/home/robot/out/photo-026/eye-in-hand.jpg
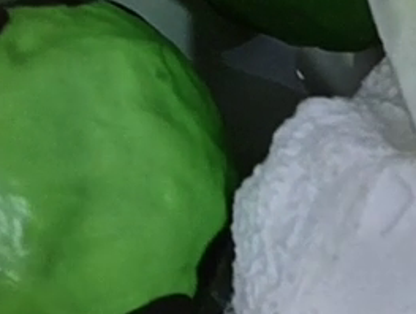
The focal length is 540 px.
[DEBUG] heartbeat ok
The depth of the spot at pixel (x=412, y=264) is 3.1 in.
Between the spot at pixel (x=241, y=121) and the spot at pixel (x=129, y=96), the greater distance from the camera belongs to the spot at pixel (x=241, y=121).
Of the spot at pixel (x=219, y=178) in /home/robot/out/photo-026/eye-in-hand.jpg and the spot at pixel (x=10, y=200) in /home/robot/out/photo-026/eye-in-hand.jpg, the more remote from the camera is the spot at pixel (x=219, y=178) in /home/robot/out/photo-026/eye-in-hand.jpg.
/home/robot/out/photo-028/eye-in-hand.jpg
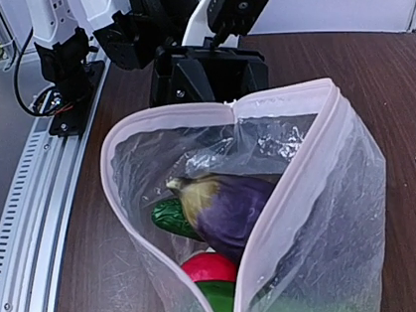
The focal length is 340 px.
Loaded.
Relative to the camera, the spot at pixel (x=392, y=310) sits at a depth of 12.9 in.
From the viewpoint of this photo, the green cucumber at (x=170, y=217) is 8.2 in away.
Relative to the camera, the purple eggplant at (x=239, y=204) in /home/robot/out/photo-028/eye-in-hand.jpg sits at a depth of 7.5 in.
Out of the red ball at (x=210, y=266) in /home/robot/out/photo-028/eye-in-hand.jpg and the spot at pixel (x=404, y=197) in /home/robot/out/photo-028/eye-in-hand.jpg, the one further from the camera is the spot at pixel (x=404, y=197) in /home/robot/out/photo-028/eye-in-hand.jpg.
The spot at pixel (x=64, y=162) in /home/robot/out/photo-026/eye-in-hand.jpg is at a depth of 3.2 in.
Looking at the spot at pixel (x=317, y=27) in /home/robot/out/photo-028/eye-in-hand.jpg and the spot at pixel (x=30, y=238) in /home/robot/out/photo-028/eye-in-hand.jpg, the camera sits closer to the spot at pixel (x=30, y=238) in /home/robot/out/photo-028/eye-in-hand.jpg.
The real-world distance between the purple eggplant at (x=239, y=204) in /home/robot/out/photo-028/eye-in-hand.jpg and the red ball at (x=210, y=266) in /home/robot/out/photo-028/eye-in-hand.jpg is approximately 2.2 in.
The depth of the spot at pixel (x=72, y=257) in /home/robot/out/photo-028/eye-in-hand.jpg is 16.4 in.
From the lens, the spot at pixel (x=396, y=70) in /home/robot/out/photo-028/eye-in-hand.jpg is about 22.6 in away.
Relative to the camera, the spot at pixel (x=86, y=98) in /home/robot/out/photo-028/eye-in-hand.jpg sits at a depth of 23.4 in.
